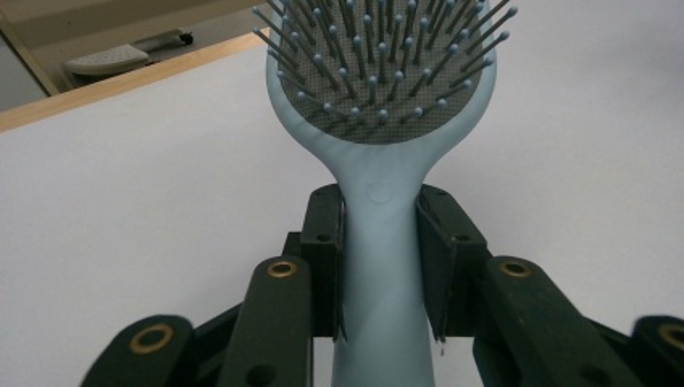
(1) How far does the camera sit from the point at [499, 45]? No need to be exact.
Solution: 0.36 metres
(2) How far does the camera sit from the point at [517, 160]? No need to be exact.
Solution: 0.23 metres
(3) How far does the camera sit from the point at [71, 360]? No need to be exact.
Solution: 0.16 metres
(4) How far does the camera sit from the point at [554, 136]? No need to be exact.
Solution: 0.25 metres
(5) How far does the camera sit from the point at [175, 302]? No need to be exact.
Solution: 0.18 metres
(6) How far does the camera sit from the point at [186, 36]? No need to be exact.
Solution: 1.87 metres
